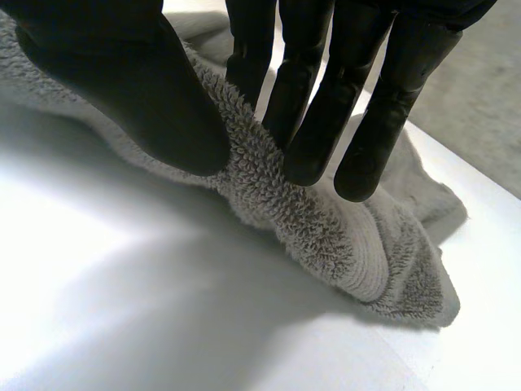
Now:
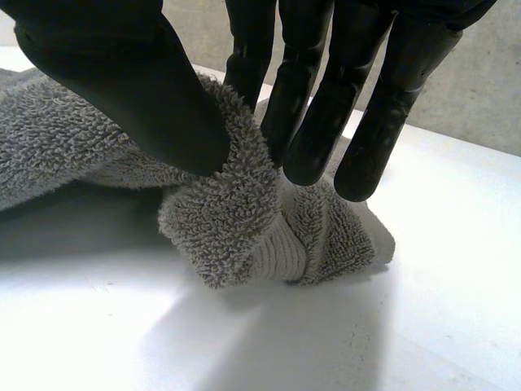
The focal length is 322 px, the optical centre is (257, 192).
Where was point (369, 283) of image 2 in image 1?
[425, 342]
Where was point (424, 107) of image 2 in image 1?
[516, 168]
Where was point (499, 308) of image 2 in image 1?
out of view
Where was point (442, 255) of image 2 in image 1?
[497, 338]
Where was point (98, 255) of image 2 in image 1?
[196, 224]
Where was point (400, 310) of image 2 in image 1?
[448, 380]
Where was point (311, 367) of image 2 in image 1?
out of view
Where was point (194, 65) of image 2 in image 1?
hidden
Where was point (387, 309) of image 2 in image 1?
[435, 374]
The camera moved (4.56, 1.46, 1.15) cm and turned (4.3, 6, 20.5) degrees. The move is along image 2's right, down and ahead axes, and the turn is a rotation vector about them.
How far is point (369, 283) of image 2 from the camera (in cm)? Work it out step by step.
Match in image 1: (425, 342)
Lens distortion: small
Without the rotation = (425, 342) rotated by (-4.3, -6, -20.5) degrees = (433, 301)
Disparity in x = 433 - 369 = 64 px
Pixels from centre = 433 - 257 = 176 px
Depth = (focal length × move right - pixels from centre × move ahead) / disparity = (322 × 4.56 - 176 × 1.15) / 64 = (1468.32 - 202.4) / 64 = 1265.92 / 64 = 19.8 cm
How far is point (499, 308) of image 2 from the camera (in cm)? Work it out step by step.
Match in image 1: out of view, so can't triangulate
Depth by eye ≈ 19.7 cm
